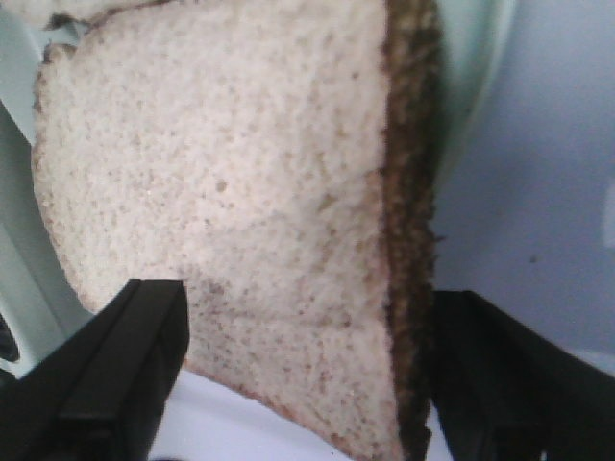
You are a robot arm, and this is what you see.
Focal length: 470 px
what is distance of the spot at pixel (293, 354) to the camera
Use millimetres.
114
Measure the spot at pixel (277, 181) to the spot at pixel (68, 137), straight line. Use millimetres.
85
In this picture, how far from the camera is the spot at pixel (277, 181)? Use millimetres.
101
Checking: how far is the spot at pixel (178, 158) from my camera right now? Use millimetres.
122
